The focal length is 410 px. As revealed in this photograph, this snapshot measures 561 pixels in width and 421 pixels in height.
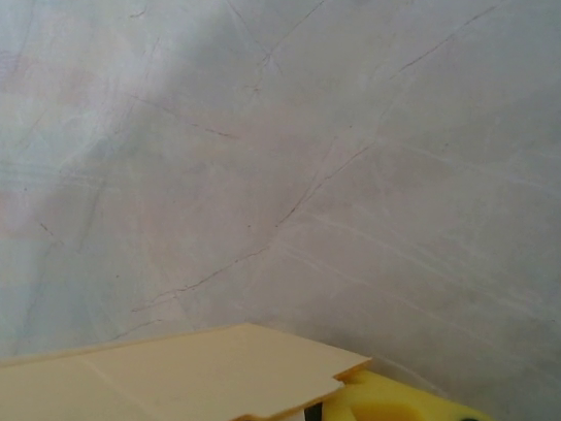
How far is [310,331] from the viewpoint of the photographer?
102mm

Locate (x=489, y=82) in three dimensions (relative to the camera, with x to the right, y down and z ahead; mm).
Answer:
(39, -24, 78)

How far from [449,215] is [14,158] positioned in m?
0.254

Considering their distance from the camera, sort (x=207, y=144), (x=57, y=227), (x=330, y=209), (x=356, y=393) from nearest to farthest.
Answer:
(x=356, y=393)
(x=330, y=209)
(x=207, y=144)
(x=57, y=227)

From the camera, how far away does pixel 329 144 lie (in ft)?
0.328

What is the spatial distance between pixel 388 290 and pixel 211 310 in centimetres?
6.0

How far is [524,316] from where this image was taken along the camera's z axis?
0.072m

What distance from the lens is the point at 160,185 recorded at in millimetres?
144

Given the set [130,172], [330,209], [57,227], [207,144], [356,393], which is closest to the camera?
[356,393]

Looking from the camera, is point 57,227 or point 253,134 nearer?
point 253,134

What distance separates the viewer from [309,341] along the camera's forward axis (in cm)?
10.1

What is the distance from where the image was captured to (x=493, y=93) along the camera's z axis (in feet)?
0.253

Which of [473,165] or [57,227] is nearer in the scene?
[473,165]

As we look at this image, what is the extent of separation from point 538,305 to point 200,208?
94 mm

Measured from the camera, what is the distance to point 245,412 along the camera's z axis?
0.203ft

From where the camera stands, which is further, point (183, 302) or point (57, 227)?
point (57, 227)

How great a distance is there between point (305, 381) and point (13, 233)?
9.33 inches

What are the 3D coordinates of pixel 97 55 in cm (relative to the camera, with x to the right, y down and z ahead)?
(-8.0, -6.8, 17.7)

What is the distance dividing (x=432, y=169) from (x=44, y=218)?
7.92 inches

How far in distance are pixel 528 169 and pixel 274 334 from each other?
0.225ft

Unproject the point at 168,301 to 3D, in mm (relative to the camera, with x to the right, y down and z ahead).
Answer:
(-39, 32, 140)

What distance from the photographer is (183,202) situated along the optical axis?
0.136 metres

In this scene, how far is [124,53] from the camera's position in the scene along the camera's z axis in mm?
163
